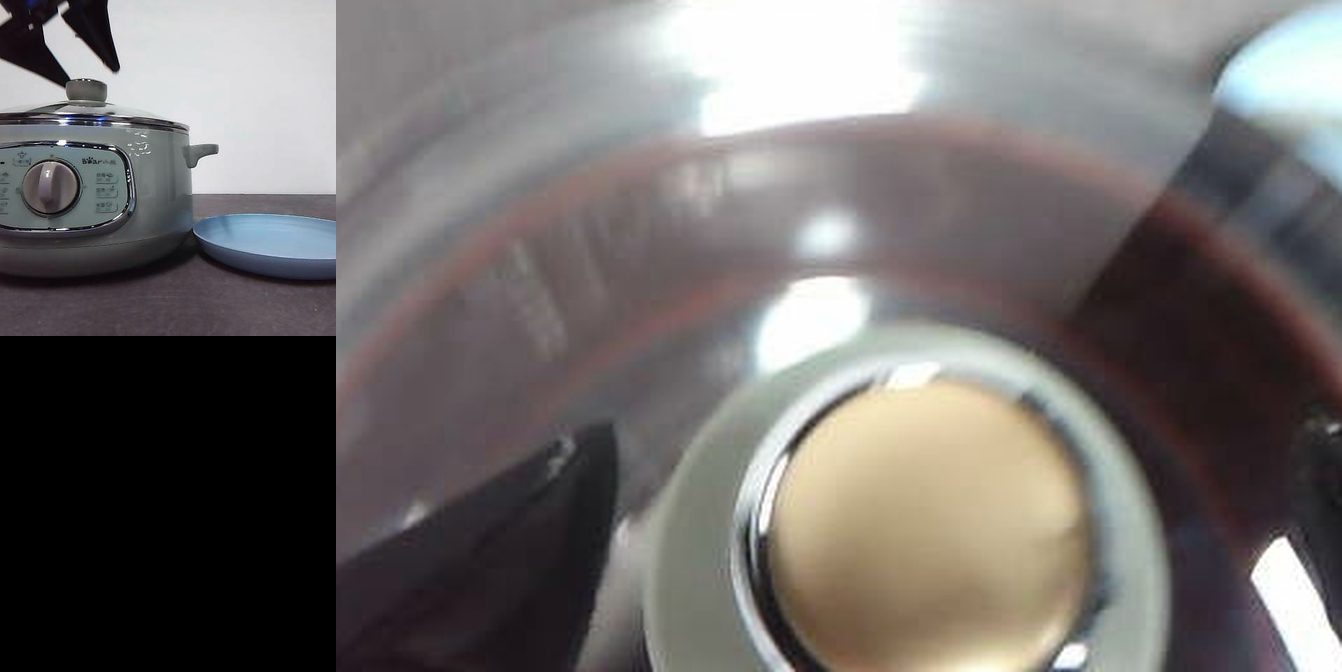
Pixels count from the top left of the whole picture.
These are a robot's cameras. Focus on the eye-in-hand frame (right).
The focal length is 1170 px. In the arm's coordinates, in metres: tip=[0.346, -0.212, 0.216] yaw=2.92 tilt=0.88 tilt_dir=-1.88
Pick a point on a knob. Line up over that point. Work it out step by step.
Knob: at (921, 589)
Going straight down, the gripper lands at: (955, 466)
Error right in the image ≈ -0.003 m
Error up in the image ≈ -0.013 m
Image right, in the arm's axes = (cos(yaw), sin(yaw)) = (cos(2.92), sin(2.92)) = (-0.976, 0.220)
Image up, in the arm's axes = (-sin(yaw), cos(yaw)) = (-0.220, -0.976)
Move = error right × image right + error up × image up = -0.003 × (-0.976, 0.220) + (-0.013) × (-0.220, -0.976) = (0.006, 0.012) m
Target = tip + move = (0.346, -0.212) + (0.006, 0.012) = (0.352, -0.200) m
Length of the move = √(0.006² + 0.012²) = 0.013 m
Lined up to begin with (within 0.02 m)? 0.013 < 0.02, so yes
